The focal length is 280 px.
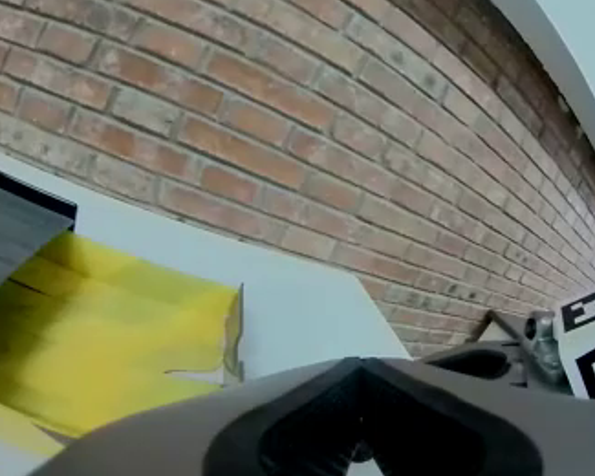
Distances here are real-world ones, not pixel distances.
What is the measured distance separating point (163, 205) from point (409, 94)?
0.507 metres

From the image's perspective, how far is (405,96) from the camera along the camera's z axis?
18.61 inches

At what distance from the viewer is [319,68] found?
433 mm

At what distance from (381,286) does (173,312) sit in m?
0.494

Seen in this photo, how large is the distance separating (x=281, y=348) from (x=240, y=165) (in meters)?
0.314

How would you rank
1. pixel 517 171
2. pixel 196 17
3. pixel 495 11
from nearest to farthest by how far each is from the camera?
pixel 196 17 < pixel 495 11 < pixel 517 171

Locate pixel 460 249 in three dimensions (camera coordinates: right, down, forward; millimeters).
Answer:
(435, 36, 658)

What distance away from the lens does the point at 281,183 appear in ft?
1.667

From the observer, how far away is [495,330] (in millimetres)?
760

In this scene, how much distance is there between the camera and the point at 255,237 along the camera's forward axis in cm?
54.1

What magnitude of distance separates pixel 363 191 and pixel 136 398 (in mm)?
486

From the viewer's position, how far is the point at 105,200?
44.7 centimetres

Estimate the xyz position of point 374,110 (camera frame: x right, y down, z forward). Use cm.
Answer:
(13.9, -24.3, 47.7)

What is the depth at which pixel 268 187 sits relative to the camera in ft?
1.664

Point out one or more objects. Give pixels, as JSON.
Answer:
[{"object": "box", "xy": [88, 335]}]

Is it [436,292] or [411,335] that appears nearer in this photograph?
[436,292]

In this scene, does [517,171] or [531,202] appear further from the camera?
[531,202]

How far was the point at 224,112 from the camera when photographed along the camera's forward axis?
0.442 m
